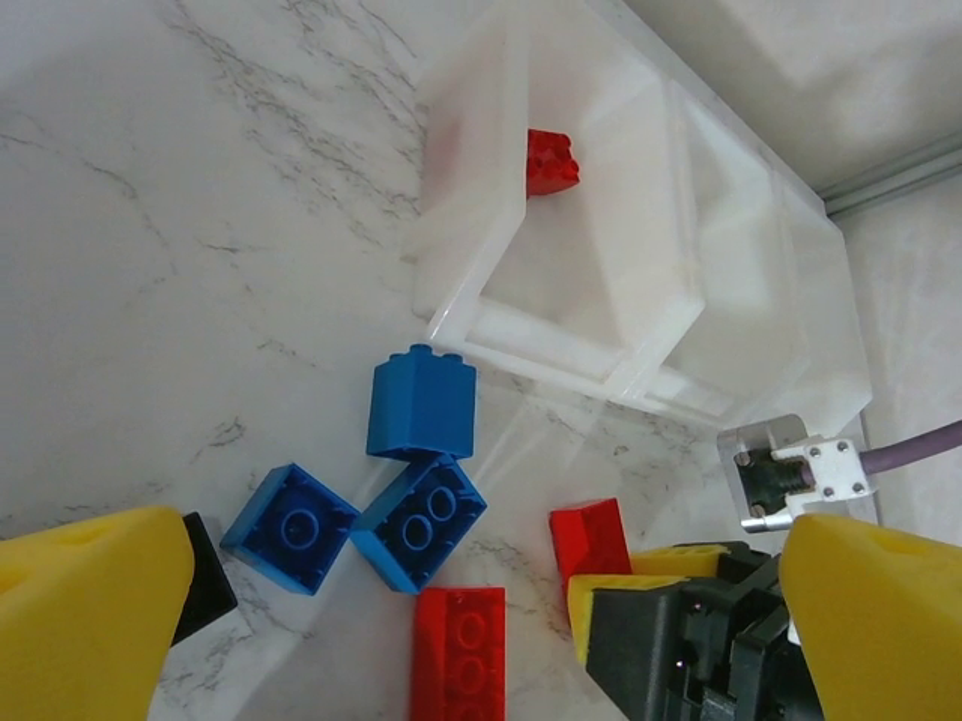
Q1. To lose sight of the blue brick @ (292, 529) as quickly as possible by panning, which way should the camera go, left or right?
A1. right

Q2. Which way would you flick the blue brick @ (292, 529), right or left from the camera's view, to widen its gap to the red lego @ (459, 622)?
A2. left

